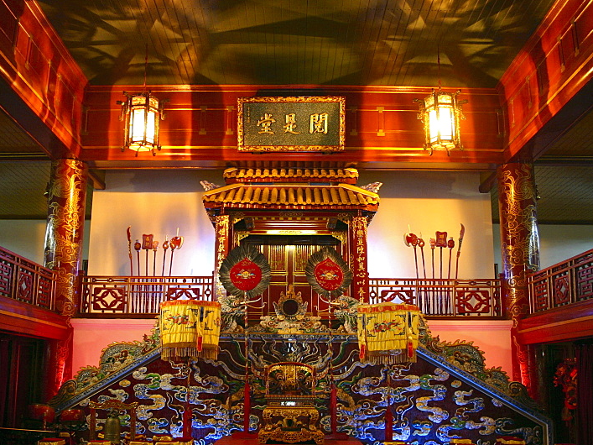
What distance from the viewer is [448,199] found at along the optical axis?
39.3ft

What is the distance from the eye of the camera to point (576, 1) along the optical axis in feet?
25.5

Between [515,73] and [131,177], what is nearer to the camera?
[515,73]

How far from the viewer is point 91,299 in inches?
389

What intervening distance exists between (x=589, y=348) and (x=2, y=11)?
798 centimetres

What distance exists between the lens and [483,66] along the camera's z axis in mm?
9896

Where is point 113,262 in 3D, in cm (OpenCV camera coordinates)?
(-330, 72, 1156)

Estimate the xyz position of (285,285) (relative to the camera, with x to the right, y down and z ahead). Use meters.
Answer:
(-0.18, 1.05, 10.71)

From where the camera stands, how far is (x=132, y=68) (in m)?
9.95

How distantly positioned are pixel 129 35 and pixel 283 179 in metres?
3.31

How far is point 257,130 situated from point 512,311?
4819mm

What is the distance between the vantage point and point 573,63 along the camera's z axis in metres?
7.91

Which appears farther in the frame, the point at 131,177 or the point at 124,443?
the point at 131,177

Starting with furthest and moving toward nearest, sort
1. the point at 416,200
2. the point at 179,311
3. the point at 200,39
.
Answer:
the point at 416,200 → the point at 200,39 → the point at 179,311

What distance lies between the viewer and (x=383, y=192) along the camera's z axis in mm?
11985

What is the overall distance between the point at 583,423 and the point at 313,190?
17.0ft

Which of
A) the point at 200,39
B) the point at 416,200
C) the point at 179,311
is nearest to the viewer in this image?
the point at 179,311

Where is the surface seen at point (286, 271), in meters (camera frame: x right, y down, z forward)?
(-0.17, 0.82, 10.78)

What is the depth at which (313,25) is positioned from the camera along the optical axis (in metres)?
8.82

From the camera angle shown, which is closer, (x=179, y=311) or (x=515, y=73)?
(x=179, y=311)

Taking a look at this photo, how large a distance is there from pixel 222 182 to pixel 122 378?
16.3 ft

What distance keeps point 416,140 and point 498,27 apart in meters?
2.22

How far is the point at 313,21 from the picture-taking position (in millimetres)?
8712
